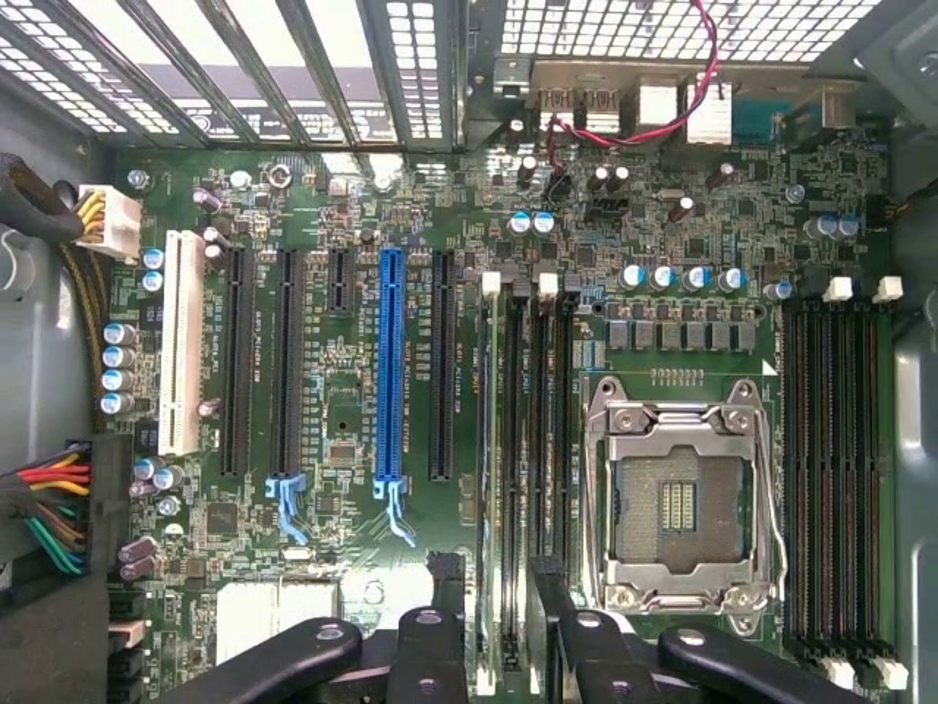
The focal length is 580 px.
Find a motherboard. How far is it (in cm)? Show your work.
Location: (490, 358)
Edge pixels: (122, 431), (888, 409)
Apparent size = √((888 - 122)² + (431 - 409)²) = 766 px
Physical size ≈ 31.4 cm
Distance from the camera = focal length × physical size / apparent size = 580 × 31.4 / 766 = 23.8 cm
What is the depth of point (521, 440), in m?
0.233
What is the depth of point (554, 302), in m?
0.229
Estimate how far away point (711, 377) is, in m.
0.237
